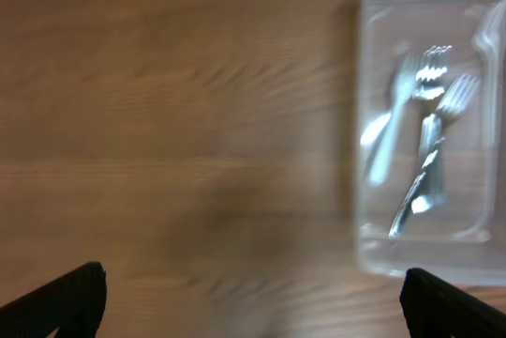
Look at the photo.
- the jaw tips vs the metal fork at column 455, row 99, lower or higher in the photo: lower
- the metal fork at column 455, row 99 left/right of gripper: right
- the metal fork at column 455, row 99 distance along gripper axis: 29.8 cm
